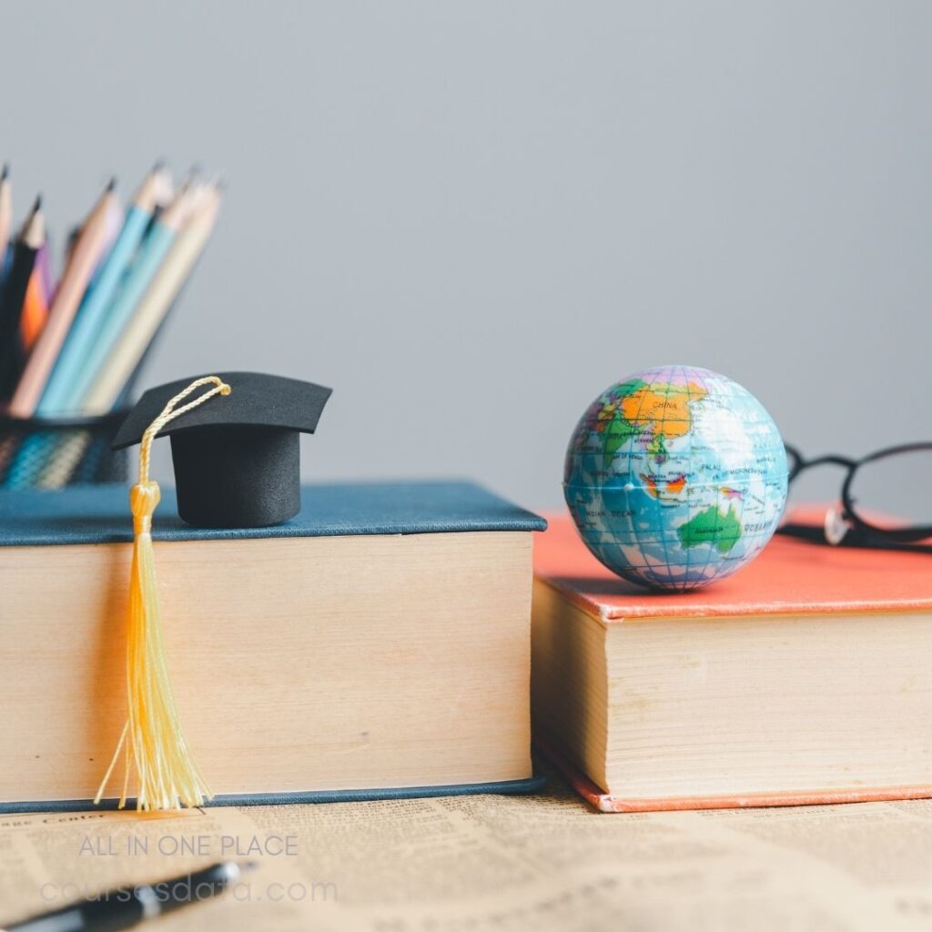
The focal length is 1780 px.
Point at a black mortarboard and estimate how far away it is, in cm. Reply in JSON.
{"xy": [234, 449], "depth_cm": 49.7}
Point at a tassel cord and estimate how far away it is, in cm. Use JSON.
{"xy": [146, 652], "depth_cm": 48.4}
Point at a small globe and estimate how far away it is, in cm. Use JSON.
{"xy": [674, 477], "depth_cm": 49.2}
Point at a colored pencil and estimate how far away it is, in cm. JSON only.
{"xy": [102, 302], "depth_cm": 64.8}
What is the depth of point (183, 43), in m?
0.848
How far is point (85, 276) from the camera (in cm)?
64.2
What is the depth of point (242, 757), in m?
0.501
